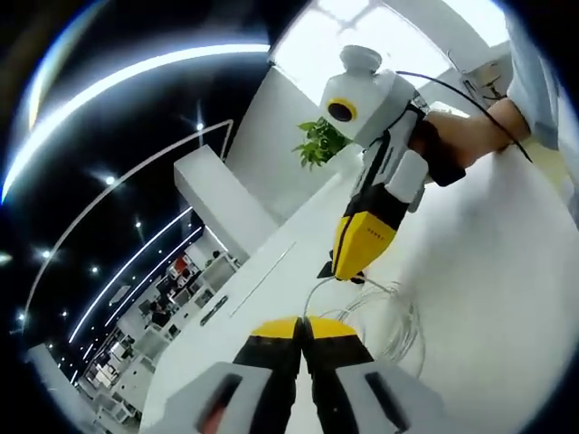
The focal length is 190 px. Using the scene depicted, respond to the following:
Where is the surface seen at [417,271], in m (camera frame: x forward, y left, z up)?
(0.147, -0.108, -0.039)

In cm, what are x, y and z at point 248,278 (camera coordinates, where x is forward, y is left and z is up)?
(66.8, 18.5, -17.9)

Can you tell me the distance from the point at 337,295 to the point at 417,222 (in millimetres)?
132

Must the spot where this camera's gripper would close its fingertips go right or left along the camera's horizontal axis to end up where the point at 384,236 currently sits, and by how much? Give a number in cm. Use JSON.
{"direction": "right", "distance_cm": 5.5}

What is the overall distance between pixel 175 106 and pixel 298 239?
2580 mm

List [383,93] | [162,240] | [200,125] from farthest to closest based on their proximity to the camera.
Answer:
[162,240]
[200,125]
[383,93]

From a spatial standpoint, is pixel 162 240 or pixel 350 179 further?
pixel 162 240

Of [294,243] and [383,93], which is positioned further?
[294,243]

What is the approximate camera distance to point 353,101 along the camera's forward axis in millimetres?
121

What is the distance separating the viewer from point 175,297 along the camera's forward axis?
10.141 feet

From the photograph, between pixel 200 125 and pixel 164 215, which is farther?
pixel 164 215

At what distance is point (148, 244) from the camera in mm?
3747

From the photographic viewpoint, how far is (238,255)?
284.6 cm

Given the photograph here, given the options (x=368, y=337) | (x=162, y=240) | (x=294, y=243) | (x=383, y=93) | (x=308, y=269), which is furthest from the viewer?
(x=162, y=240)

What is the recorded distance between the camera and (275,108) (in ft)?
7.981

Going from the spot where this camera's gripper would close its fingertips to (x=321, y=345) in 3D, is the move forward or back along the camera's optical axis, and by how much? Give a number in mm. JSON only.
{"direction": "back", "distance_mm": 53}

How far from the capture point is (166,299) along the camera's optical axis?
3.481 m

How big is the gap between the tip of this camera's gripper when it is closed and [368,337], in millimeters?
70

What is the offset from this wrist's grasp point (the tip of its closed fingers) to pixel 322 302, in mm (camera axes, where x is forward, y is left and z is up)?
(99, -32, -40)

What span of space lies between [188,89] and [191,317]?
2.806 metres

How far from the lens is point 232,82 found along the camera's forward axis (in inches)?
81.90

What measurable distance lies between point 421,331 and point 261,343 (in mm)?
105

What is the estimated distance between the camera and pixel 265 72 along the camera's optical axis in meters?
2.239

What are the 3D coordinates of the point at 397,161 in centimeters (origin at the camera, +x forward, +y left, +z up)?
(10.2, -6.1, 4.2)

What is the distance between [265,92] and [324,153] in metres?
2.335

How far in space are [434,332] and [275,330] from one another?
102 mm

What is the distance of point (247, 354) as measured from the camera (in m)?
0.064
